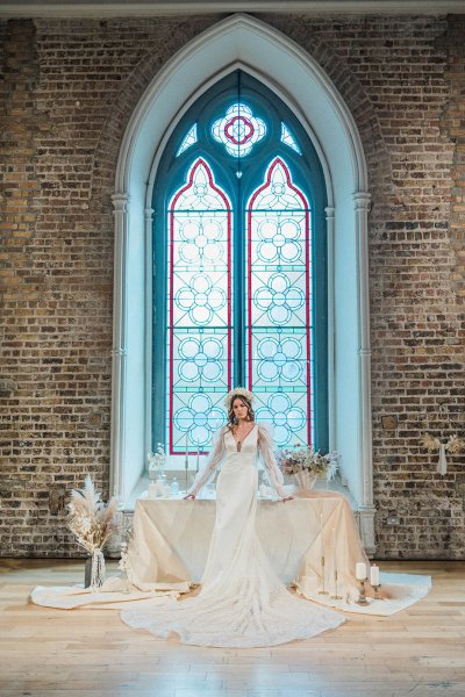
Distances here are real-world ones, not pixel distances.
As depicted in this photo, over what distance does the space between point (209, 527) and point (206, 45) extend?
14.6 ft

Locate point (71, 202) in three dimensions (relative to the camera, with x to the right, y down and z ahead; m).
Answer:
(-1.51, -1.36, 7.33)

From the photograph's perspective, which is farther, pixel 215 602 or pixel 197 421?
pixel 197 421

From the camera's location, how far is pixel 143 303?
309 inches

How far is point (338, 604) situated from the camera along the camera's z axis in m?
5.55

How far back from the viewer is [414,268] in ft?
23.7

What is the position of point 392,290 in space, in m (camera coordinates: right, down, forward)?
(1.47, -0.53, 7.21)

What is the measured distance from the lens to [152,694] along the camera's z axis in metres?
3.89

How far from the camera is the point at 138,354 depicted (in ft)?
24.9

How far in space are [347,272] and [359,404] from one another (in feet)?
4.27

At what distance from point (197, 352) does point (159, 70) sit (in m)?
2.73

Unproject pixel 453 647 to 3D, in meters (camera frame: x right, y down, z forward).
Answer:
(1.30, 1.75, 4.59)

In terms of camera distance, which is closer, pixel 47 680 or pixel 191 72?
pixel 47 680

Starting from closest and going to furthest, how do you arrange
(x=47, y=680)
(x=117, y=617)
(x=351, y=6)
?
(x=47, y=680) → (x=117, y=617) → (x=351, y=6)

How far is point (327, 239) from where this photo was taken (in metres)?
7.93

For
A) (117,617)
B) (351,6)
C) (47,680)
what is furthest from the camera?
(351,6)

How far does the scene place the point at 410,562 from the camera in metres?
6.90

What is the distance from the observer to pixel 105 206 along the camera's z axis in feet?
24.0

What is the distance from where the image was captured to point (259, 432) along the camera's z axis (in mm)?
6051

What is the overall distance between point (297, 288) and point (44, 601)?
154 inches

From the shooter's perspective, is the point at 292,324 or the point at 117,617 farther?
the point at 292,324

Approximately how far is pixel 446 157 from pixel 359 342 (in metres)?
1.92

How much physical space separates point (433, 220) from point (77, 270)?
131 inches
